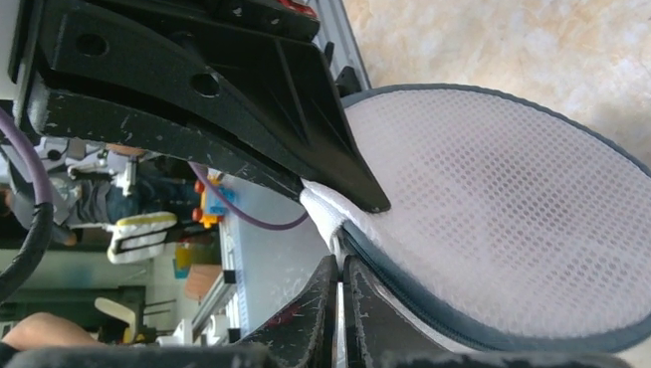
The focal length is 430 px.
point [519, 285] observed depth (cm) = 15
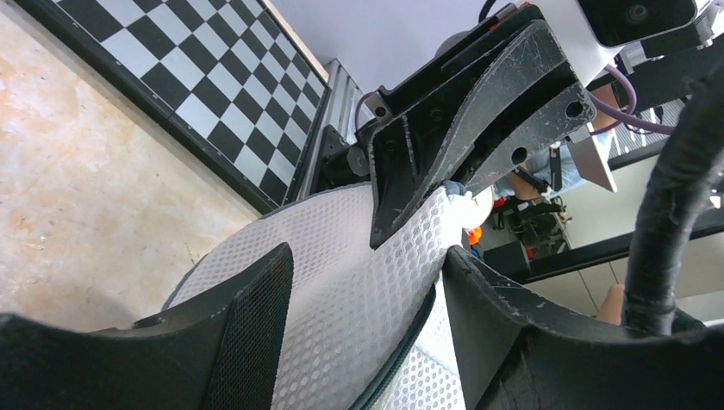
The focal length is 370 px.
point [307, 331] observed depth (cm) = 13
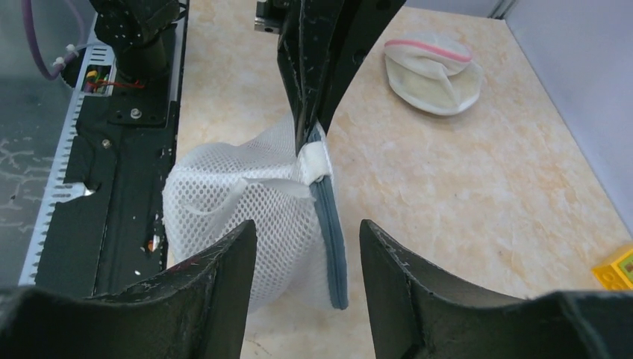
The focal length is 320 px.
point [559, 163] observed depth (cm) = 57
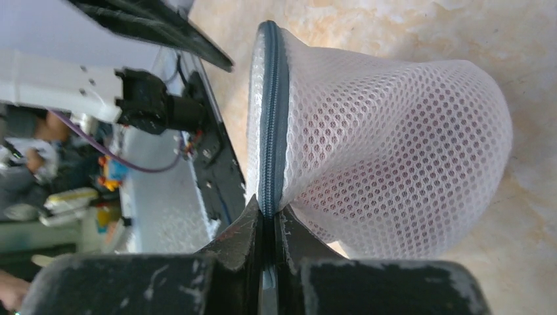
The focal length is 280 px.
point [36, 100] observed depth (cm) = 36
